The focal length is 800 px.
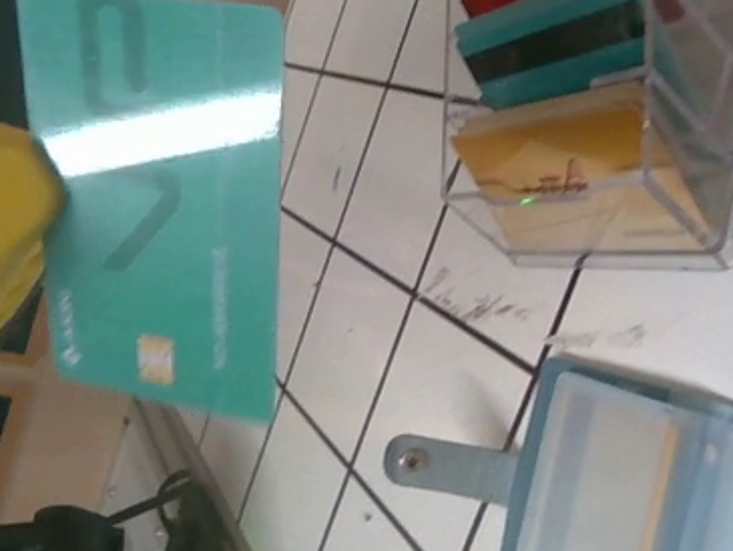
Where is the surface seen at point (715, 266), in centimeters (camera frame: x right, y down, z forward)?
(11.4, -0.3, 26.4)

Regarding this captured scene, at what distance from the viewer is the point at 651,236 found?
277mm

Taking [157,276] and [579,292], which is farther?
[579,292]

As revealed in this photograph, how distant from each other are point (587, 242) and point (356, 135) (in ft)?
0.736

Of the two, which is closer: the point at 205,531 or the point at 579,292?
the point at 579,292

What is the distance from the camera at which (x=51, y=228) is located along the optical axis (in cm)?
16.2

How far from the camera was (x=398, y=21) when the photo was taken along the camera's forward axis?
1.569ft

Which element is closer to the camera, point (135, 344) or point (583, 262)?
point (135, 344)

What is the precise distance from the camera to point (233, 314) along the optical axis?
0.157 m

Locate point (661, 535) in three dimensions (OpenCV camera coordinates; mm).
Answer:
(91, 80, 249)

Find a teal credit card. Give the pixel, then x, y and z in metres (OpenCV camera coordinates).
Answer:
(165, 206), at (-0.039, -0.013, 0.153)

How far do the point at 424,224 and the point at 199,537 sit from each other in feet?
0.926

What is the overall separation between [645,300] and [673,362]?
0.084ft

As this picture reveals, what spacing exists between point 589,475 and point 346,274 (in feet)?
0.730

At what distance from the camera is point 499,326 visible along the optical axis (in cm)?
34.7

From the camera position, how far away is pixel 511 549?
307mm

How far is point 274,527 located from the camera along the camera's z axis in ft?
1.570

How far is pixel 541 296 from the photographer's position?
0.330 meters
